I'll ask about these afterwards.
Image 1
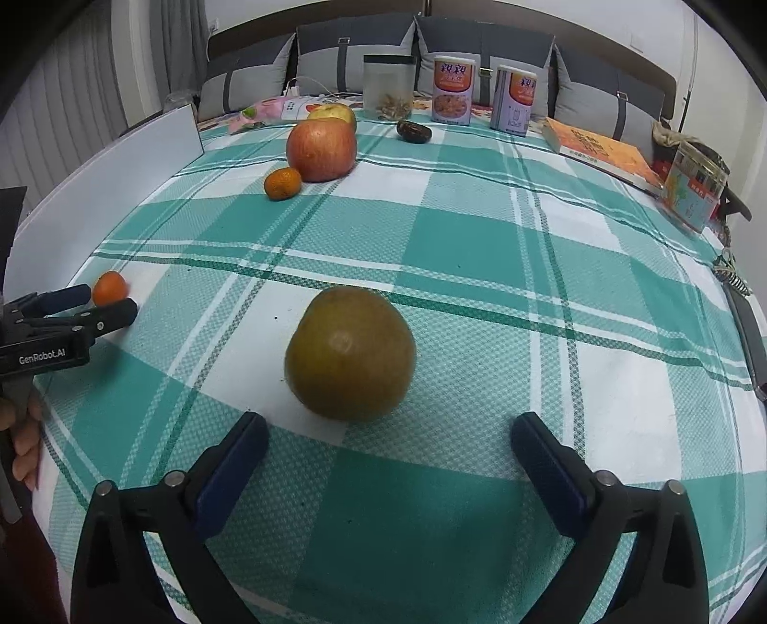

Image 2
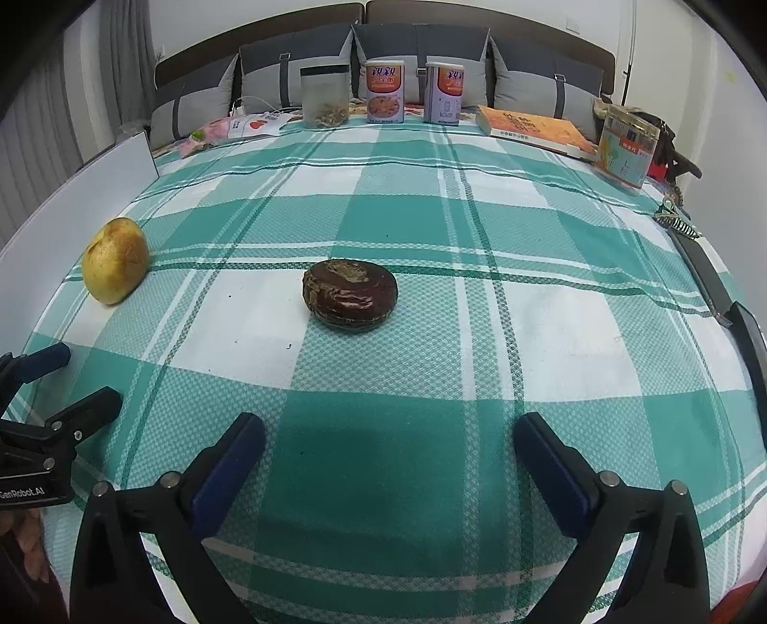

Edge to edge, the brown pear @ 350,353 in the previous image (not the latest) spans 1.7 in.
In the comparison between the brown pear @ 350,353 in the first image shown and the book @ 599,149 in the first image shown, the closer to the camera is the brown pear.
